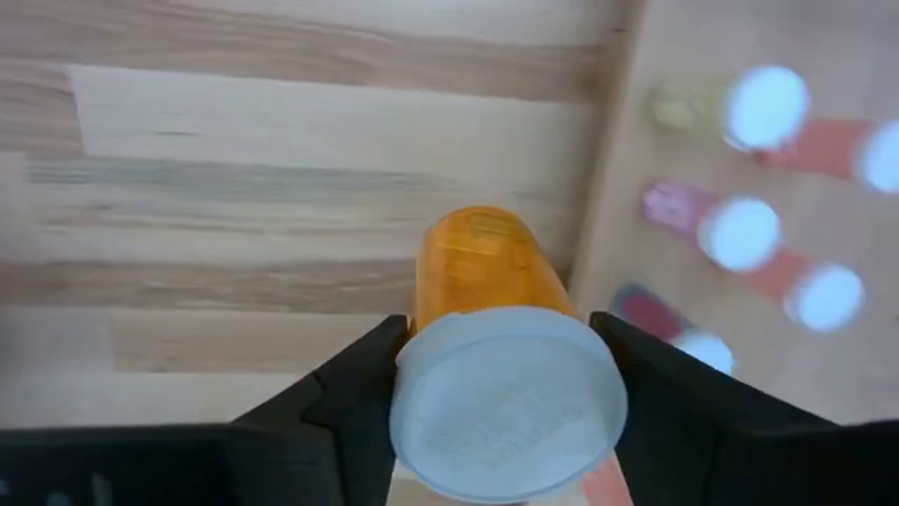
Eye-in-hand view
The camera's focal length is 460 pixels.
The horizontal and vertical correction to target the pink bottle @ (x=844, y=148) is 13.8 centimetres right and 3.6 centimetres up.
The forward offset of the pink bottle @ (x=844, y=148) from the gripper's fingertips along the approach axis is 7.9 centimetres.
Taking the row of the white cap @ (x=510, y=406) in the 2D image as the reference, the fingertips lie above it.
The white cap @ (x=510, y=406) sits 2.9 centimetres from the gripper's fingertips.
